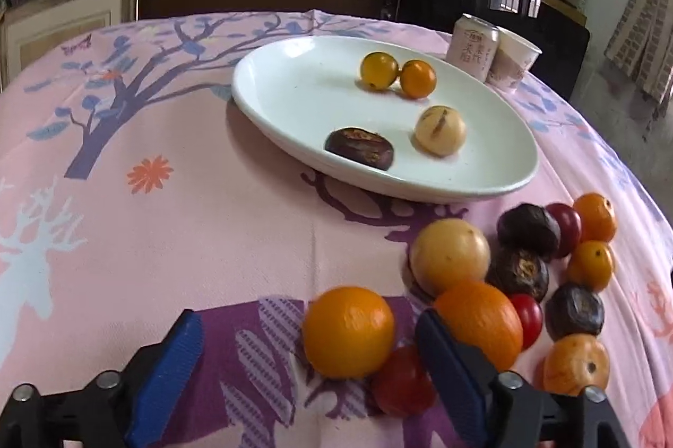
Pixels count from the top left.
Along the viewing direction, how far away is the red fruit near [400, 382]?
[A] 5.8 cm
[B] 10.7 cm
B

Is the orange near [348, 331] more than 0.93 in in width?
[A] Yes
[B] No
A

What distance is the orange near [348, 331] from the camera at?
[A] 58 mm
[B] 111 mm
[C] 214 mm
B

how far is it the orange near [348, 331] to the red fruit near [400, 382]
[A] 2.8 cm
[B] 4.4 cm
A

